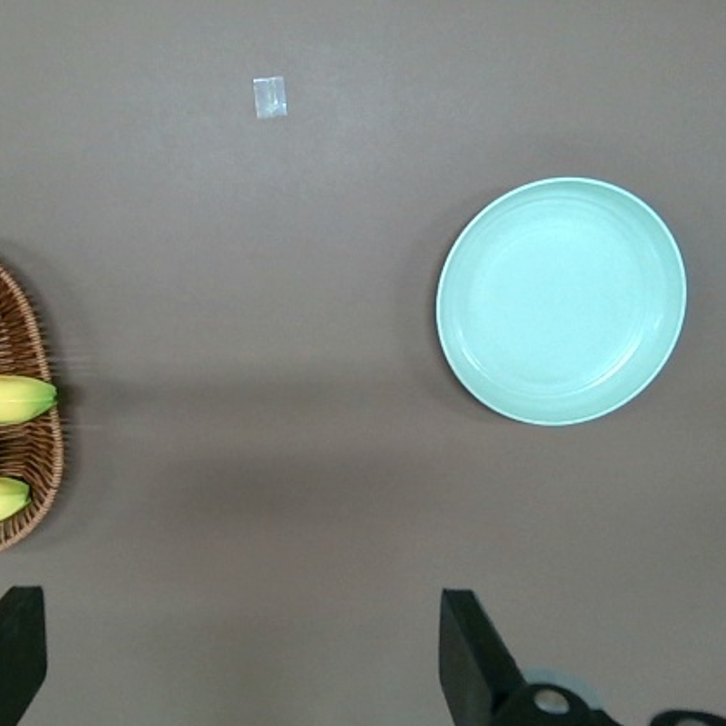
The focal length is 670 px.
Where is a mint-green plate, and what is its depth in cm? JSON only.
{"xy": [563, 287], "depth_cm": 53.7}
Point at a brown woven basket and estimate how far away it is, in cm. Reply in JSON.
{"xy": [7, 344], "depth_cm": 54.0}
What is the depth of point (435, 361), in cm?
55.3
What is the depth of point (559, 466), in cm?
56.7
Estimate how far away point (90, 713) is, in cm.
61.4
